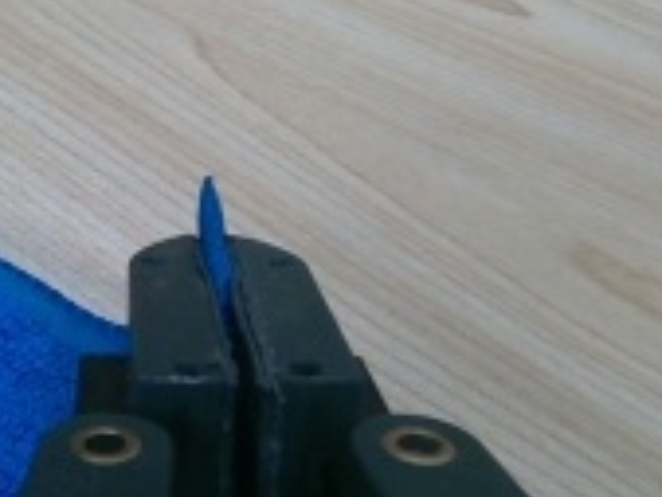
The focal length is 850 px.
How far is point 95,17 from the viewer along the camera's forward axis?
0.636ft

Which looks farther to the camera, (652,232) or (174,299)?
(652,232)

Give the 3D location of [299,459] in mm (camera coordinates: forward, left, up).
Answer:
(79, 3, -19)

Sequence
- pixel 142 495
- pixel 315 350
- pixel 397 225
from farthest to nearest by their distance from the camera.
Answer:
pixel 397 225
pixel 315 350
pixel 142 495

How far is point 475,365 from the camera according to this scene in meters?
0.160

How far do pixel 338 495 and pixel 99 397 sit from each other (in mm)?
25

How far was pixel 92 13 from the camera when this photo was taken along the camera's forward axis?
0.637ft

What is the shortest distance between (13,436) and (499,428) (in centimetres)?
8.2

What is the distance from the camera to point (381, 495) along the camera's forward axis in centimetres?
6.7

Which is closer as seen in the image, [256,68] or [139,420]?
[139,420]

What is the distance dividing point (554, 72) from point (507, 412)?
0.081 m

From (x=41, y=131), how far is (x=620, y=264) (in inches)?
4.63

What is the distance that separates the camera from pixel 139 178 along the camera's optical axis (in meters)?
0.171

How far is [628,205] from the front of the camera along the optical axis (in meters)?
0.183

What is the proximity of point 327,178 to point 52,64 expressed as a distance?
0.221ft

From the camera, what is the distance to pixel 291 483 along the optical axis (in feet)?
0.258

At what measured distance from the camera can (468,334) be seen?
16.3 cm

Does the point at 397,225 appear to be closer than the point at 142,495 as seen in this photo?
No

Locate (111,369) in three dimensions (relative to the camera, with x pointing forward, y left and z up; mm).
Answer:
(87, 23, -13)

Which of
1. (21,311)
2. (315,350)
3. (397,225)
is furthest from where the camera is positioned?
(397,225)

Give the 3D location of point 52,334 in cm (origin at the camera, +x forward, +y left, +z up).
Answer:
(12.3, 4.2, -1.3)

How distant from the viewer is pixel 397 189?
0.584 feet
